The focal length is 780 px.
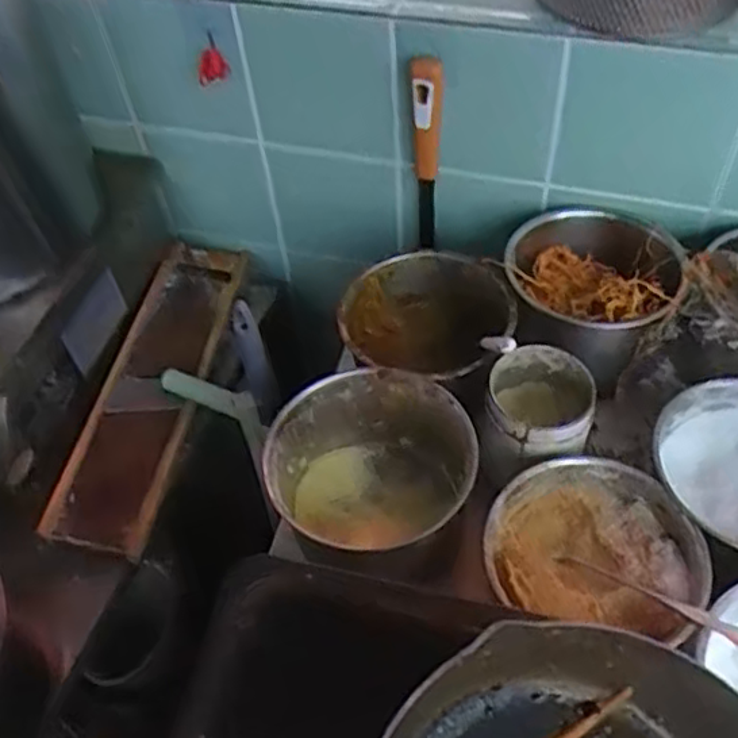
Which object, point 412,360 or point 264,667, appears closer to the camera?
point 264,667

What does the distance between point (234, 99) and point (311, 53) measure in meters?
0.109

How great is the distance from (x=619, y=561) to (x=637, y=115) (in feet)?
1.170

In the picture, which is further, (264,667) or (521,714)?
(264,667)

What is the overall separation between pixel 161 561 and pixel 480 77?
0.615 m

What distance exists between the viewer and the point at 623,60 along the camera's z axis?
0.586 m

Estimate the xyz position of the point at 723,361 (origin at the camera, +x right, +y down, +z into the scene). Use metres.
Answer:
(0.270, -0.006, 0.595)

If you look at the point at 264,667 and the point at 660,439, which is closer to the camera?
the point at 264,667

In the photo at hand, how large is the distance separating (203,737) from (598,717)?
0.216 metres

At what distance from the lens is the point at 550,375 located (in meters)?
0.611

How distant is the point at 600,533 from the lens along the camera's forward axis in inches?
22.18

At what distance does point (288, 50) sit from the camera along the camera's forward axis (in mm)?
716

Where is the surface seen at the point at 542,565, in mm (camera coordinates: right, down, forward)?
(122, 138, 548)

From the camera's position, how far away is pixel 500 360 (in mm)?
593

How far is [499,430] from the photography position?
1.889 ft

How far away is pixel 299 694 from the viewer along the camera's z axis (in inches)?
17.68

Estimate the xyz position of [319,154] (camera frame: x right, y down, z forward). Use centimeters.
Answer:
(-4.9, -21.1, 77.0)

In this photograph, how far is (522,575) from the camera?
1.766 ft

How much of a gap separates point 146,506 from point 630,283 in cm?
46.0

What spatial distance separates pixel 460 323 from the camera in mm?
668

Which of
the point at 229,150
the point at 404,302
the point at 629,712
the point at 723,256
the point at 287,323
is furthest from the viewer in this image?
the point at 287,323

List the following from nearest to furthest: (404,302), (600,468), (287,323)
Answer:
(600,468) < (404,302) < (287,323)

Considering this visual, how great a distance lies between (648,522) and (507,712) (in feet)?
0.684
